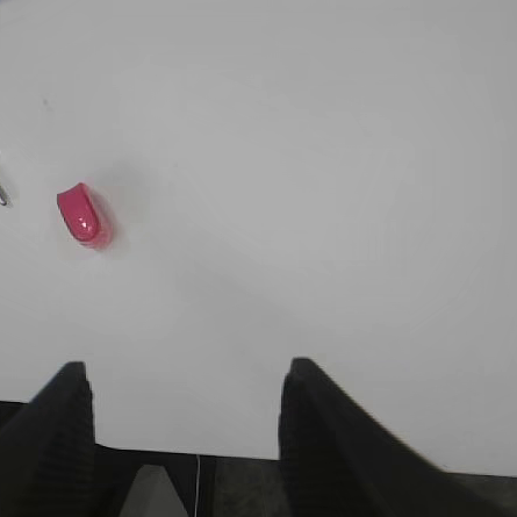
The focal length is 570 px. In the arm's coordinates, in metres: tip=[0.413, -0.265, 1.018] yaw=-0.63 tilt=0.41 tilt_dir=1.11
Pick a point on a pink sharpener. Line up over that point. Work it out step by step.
Pink sharpener: at (85, 217)
Where the gripper would land: (203, 289)
Error right in the picture ≈ -0.068 m
Error up in the picture ≈ 0.044 m
Picture right, in the arm's axes = (cos(yaw), sin(yaw)) = (cos(-0.63), sin(-0.63)) = (0.808, -0.589)
Picture up, in the arm's axes = (-sin(yaw), cos(yaw)) = (0.589, 0.808)
Move = error right × picture right + error up × picture up = -0.068 × (0.808, -0.589) + 0.044 × (0.589, 0.808) = (-0.029, 0.076) m
New position = tip + move = (0.413, -0.265) + (-0.029, 0.076) = (0.384, -0.189) m
Distance to move = √((-0.029)² + 0.076²) = 0.081 m
Lined up to begin with (within 0.02 m)? 0.081 ≥ 0.02, so no
